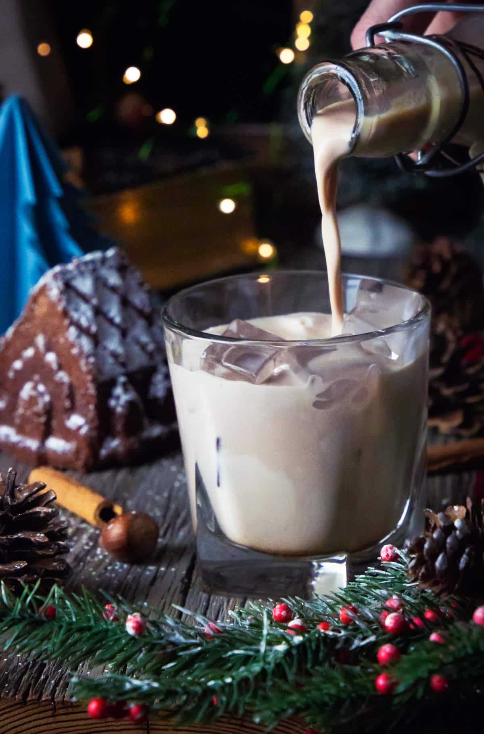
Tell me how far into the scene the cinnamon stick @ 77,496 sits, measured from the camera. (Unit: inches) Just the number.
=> 18.6
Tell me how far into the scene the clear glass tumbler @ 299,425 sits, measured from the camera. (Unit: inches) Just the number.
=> 15.1
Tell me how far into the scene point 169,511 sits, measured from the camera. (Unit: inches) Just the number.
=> 19.2
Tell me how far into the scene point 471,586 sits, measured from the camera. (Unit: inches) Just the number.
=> 13.8
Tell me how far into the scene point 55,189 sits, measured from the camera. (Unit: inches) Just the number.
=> 23.3
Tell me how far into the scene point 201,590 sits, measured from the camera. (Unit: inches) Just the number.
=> 16.7
